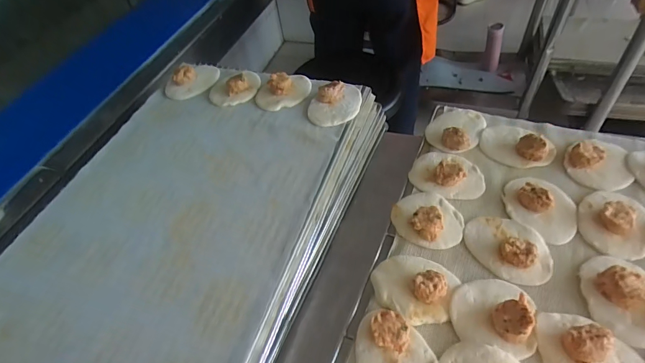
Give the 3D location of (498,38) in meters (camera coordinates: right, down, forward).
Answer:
(0.787, -0.642, 1.683)

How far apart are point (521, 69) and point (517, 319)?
1759 millimetres

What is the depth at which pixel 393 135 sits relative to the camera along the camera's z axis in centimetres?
72.7

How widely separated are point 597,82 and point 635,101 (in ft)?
0.613

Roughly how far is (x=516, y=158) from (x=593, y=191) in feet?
0.359

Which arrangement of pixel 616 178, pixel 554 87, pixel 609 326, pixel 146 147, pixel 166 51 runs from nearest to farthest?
pixel 609 326
pixel 616 178
pixel 146 147
pixel 166 51
pixel 554 87

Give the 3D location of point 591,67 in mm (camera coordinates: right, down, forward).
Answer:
(1144, -484, 1596)

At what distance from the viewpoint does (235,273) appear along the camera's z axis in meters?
0.467

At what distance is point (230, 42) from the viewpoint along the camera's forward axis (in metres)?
1.059

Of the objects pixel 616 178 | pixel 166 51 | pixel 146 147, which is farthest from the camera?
pixel 166 51

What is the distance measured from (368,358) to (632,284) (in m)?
0.298

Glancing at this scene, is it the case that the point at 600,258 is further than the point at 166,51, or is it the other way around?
the point at 166,51

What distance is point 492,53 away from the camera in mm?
1729

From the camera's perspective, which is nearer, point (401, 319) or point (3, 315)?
point (401, 319)

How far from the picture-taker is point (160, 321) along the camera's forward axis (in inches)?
17.39

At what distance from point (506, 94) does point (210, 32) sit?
4.425 ft

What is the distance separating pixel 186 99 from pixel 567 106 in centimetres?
138.7

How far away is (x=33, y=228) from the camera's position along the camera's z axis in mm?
555

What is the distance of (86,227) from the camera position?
541 mm

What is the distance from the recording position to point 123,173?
1.928 ft

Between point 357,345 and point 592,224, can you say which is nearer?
point 357,345

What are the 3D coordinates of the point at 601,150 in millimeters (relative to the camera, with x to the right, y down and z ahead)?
(408, -46, 548)

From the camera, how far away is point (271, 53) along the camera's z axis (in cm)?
226.5
